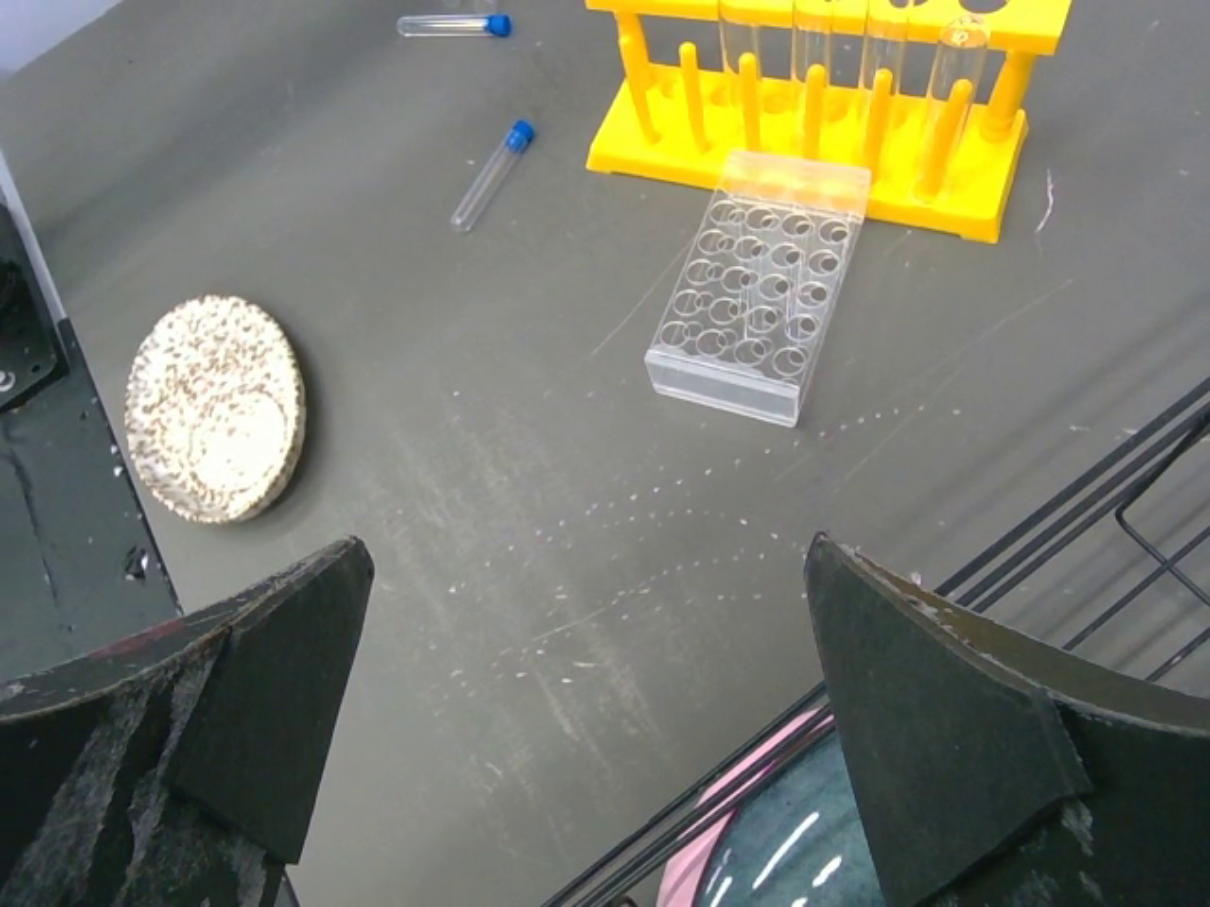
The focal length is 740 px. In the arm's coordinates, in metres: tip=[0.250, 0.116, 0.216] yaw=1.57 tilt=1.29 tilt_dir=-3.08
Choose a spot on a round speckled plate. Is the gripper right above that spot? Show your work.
Round speckled plate: at (216, 410)
Going straight down, the gripper lands at: (678, 684)
Error right in the picture ≈ -0.272 m
Error up in the picture ≈ 0.164 m
Picture right, in the arm's axes = (cos(yaw), sin(yaw)) = (cos(1.57), sin(1.57)) = (0.001, 1.000)
Picture up, in the arm's axes = (-sin(yaw), cos(yaw)) = (-1.000, 0.001)
Move = error right * picture right + error up * picture up = -0.272 * (0.001, 1.000) + 0.164 * (-1.000, 0.001) = (-0.164, -0.272) m
Target = tip + move = (0.250, 0.116) + (-0.164, -0.272) = (0.086, -0.156) m
Distance to move = sqrt((-0.164)^2 + (-0.272)^2) = 0.318 m
Lined up (within 0.02 m)? 0.318 >= 0.02, so no
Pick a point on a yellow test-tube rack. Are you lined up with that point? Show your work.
Yellow test-tube rack: at (938, 155)
Going straight down, the gripper lands at: (678, 684)
Error right in the picture ≈ 0.141 m
Error up in the picture ≈ 0.239 m
Picture right, in the arm's axes = (cos(yaw), sin(yaw)) = (cos(1.57), sin(1.57)) = (0.001, 1.000)
Picture up, in the arm's axes = (-sin(yaw), cos(yaw)) = (-1.000, 0.001)
Move = error right * picture right + error up * picture up = 0.141 * (0.001, 1.000) + 0.239 * (-1.000, 0.001) = (-0.239, 0.141) m
Target = tip + move = (0.250, 0.116) + (-0.239, 0.141) = (0.011, 0.257) m
Distance to move = sqrt((-0.239)^2 + 0.141^2) = 0.277 m
Lined up (within 0.02 m)? 0.277 >= 0.02, so no
